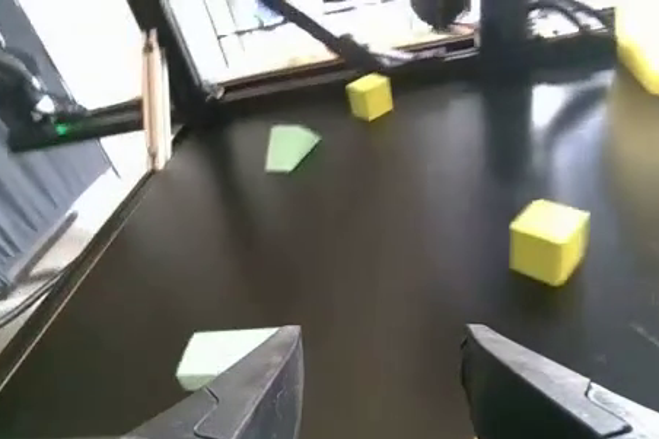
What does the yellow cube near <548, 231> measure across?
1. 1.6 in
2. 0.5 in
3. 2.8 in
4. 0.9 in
1

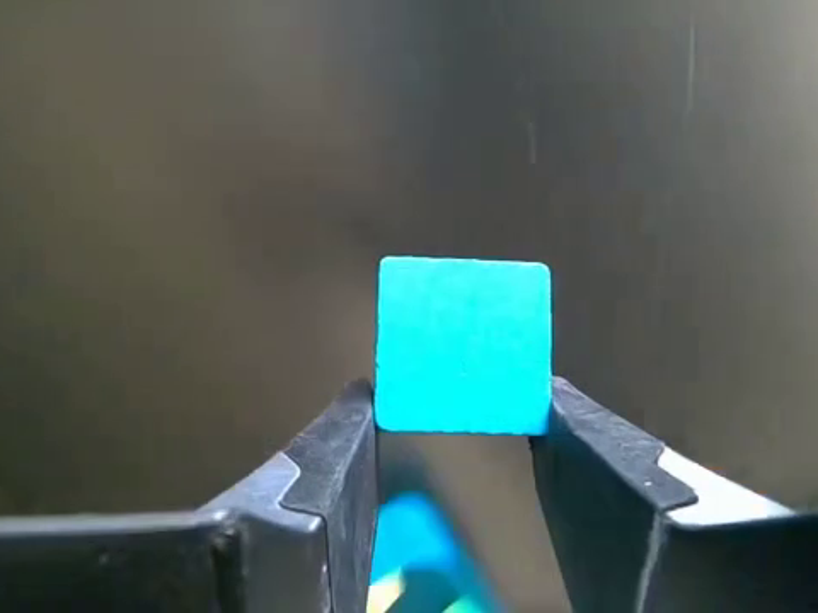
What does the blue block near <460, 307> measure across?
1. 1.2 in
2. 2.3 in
1

